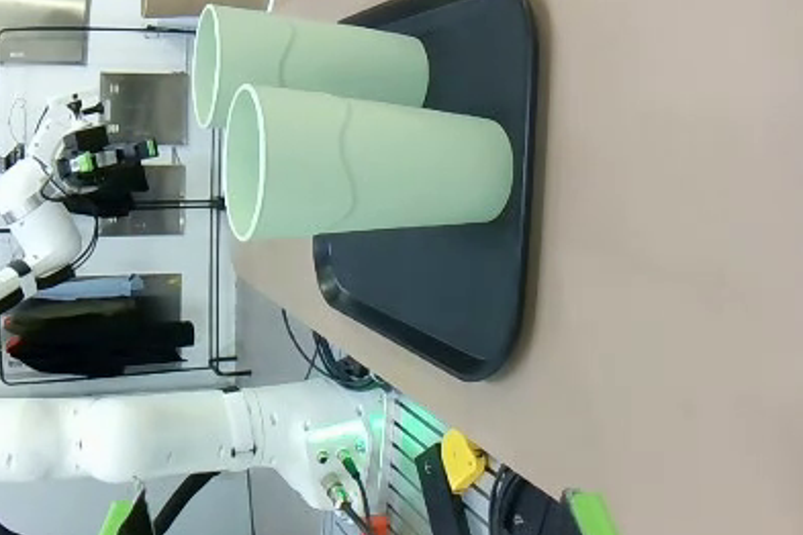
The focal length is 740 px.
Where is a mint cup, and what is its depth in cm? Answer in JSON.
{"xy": [244, 47], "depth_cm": 45.2}
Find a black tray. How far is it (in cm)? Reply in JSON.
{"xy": [440, 288], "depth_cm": 52.1}
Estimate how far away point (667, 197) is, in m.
0.321
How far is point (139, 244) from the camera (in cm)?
402.8
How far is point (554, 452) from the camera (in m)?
0.410
